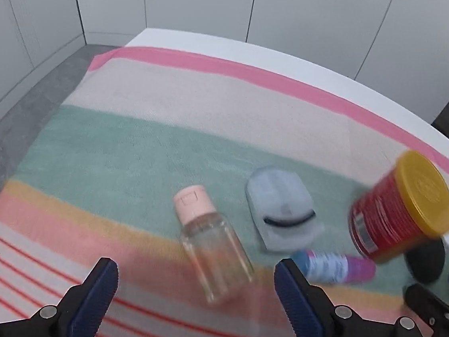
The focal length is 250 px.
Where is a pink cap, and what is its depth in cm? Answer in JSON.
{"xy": [194, 204], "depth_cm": 12.9}
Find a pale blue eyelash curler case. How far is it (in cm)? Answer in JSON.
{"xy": [279, 213], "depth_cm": 13.3}
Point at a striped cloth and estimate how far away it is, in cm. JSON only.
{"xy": [134, 167], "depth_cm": 16.1}
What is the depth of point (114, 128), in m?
0.178
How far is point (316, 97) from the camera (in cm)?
21.4
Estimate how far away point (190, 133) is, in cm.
17.8
